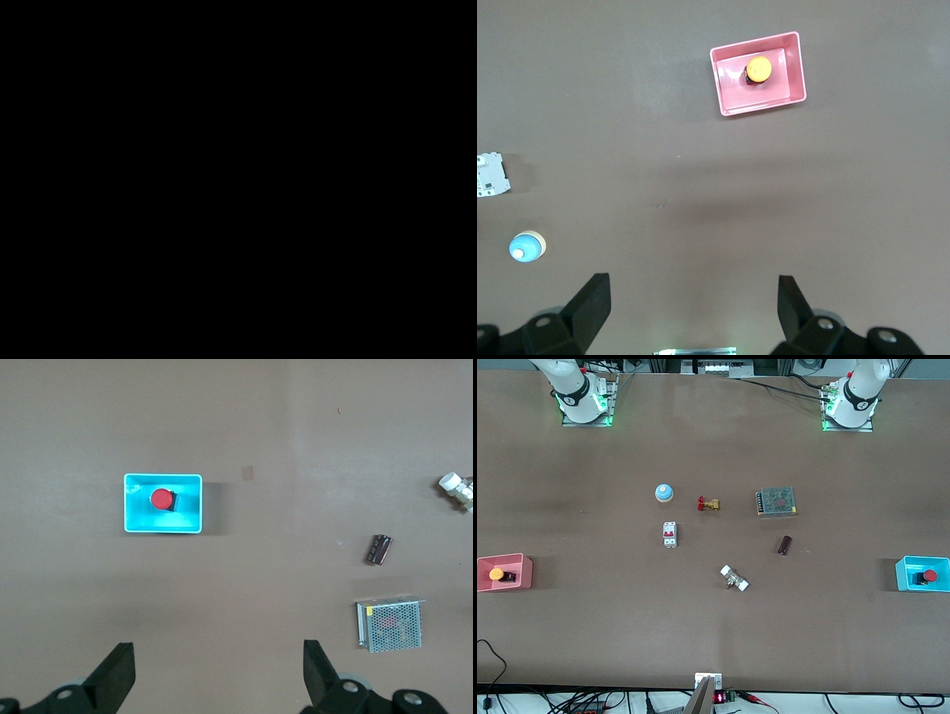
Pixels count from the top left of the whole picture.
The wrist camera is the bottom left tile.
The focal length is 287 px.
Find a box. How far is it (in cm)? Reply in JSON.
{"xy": [162, 528], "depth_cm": 58.2}
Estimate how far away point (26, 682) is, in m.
0.616
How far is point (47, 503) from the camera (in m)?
0.592
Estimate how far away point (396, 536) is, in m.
0.609
